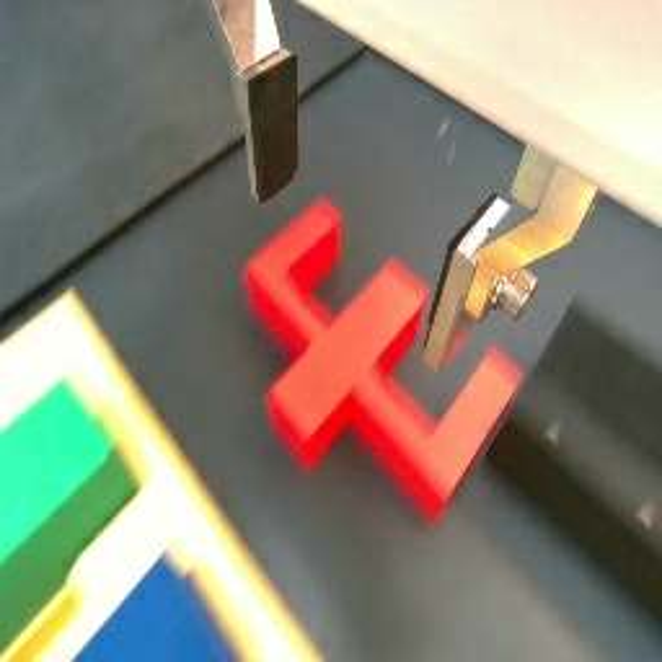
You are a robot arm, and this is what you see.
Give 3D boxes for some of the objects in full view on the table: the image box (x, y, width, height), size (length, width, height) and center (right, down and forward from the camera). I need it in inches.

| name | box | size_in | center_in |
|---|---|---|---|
| red plastic block | [246, 202, 276, 318] | [6.1, 4.2, 1.2] | [0.5, 0.5, 9.5] |

